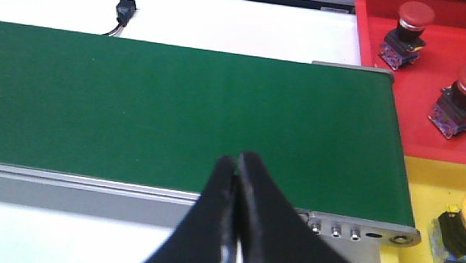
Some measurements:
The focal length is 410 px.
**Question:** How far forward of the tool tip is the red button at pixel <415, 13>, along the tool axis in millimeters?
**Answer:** 338

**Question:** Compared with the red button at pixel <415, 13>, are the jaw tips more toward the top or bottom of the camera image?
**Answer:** bottom

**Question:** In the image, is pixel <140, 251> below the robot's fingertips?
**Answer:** yes

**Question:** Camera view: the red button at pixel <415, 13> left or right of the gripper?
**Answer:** right

